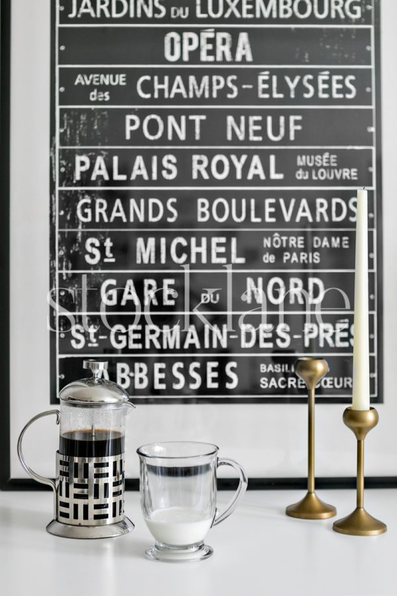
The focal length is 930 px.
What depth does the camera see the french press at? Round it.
1.01 m

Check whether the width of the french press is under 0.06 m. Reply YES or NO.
NO

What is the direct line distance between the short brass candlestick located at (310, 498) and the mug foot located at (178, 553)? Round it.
0.20 m

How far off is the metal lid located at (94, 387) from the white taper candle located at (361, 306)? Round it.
0.31 m

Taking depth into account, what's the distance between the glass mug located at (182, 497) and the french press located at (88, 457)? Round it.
0.12 m

